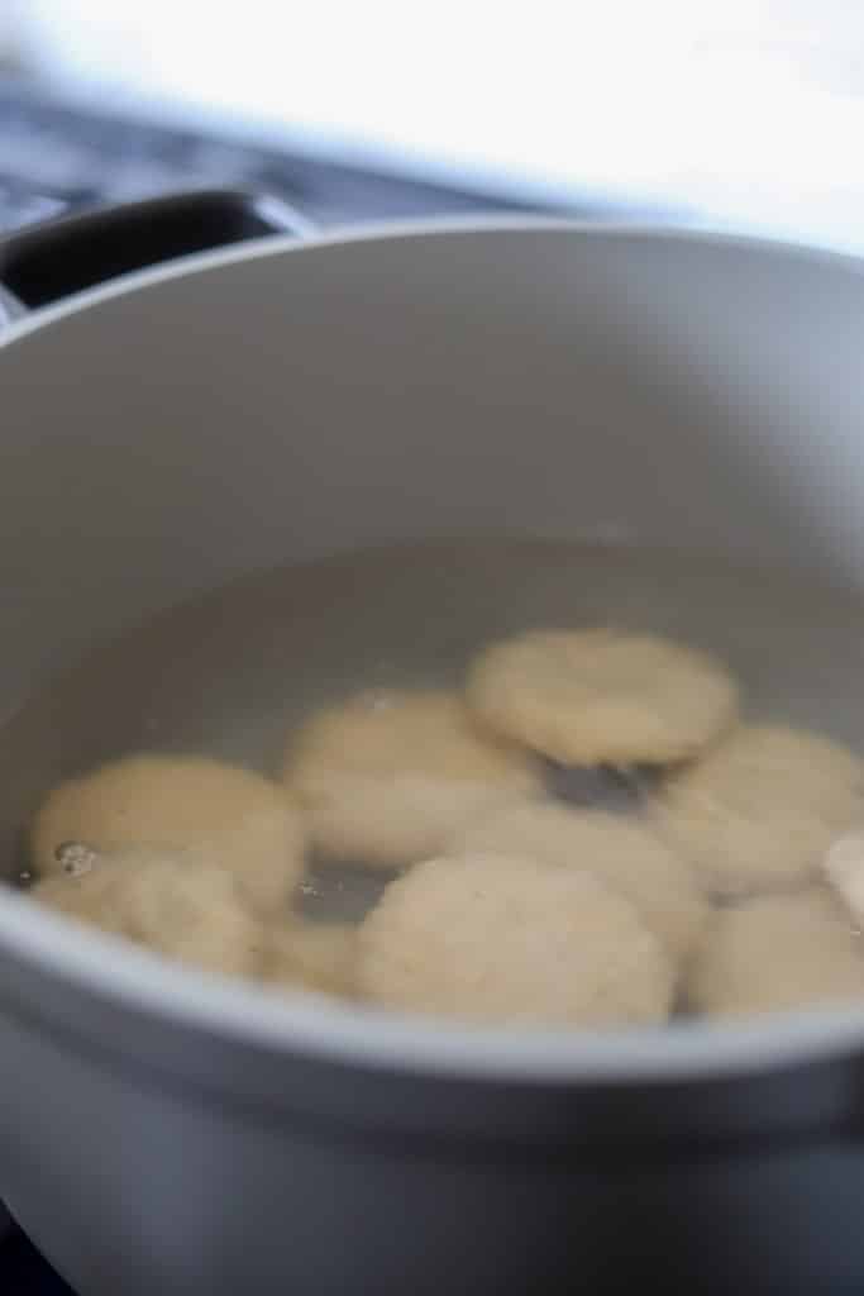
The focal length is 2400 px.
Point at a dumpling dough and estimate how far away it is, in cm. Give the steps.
Pixel: (510, 947)
Edges: (361, 928), (671, 967)
Span in the image = sqrt((671 - 361)^2 + (967 - 928)^2) = 312 px
True span: about 5.3 cm
Distance = focal length * true span / span in the image = 2400 * 5.3 / 312 = 40.8 cm
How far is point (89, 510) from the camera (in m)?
0.502
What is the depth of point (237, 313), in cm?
50.8
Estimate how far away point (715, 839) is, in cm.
48.6
